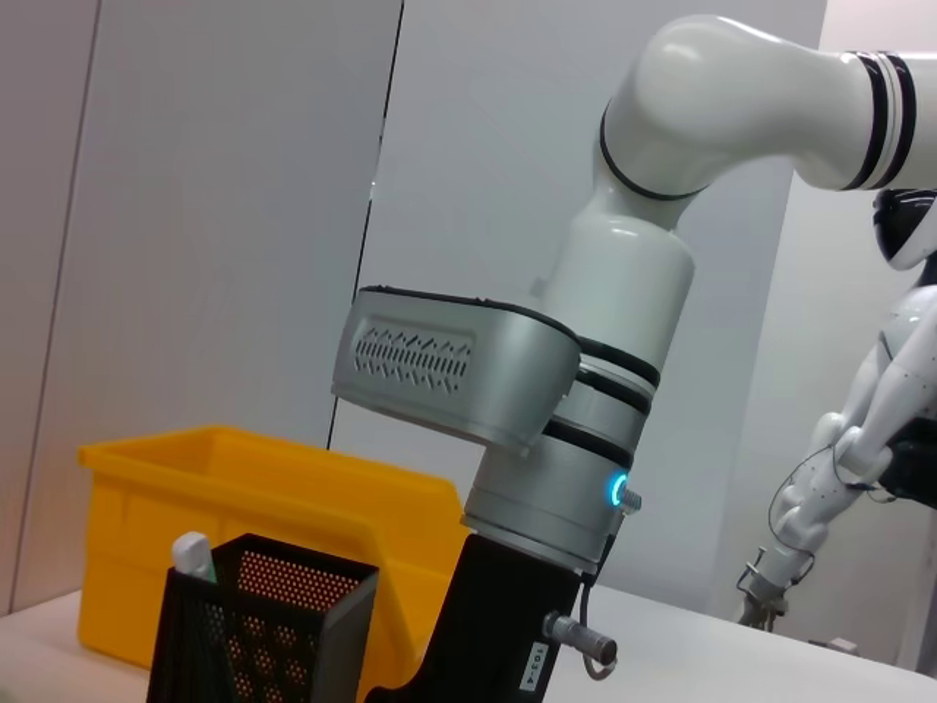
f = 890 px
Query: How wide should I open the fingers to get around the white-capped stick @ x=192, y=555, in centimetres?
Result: 1.7 cm
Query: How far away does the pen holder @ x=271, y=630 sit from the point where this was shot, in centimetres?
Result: 36.4 cm
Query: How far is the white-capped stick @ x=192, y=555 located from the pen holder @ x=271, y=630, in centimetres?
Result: 4.6 cm
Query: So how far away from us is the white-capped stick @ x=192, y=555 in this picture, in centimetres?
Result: 37.5 cm
